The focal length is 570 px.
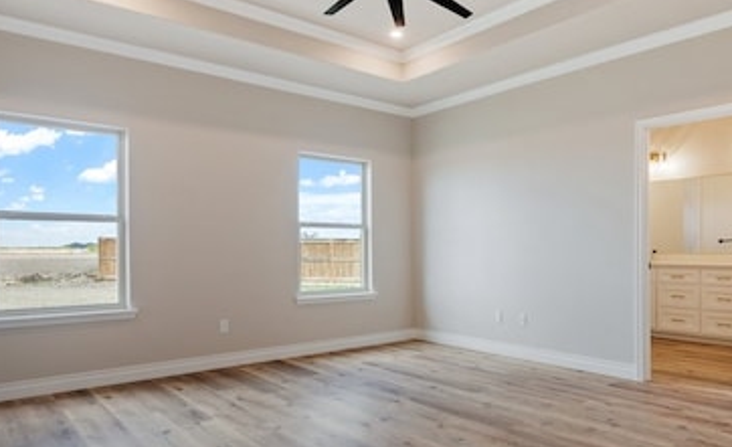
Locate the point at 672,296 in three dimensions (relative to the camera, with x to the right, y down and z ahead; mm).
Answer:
(3591, 852, 6198)

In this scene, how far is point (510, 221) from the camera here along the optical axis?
5.52 meters

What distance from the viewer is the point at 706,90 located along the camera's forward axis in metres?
3.91

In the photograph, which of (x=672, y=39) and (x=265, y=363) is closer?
(x=672, y=39)

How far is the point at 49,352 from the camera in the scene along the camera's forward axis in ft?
15.3

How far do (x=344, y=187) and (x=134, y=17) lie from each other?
270cm

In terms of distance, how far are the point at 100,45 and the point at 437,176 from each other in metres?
3.46

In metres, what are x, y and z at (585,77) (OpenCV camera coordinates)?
(1.97, -1.30, 4.81)

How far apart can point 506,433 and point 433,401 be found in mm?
820

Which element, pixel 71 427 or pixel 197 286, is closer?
pixel 71 427

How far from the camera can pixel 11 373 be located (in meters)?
4.52

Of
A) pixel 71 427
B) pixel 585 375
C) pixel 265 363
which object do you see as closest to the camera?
pixel 71 427

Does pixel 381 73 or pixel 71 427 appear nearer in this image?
pixel 71 427

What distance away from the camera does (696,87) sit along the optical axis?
3.97 meters

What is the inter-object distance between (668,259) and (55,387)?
629 centimetres

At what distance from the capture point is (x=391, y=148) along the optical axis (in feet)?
21.7

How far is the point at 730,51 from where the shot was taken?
3752 mm

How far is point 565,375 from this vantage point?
4.63 meters

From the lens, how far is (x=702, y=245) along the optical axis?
6.60 m

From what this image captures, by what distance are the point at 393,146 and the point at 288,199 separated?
4.98 feet

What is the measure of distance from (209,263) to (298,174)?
1.24 metres

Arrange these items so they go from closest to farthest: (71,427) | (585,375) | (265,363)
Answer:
(71,427), (585,375), (265,363)

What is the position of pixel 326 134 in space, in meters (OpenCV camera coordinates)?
(-0.38, -0.95, 6.09)
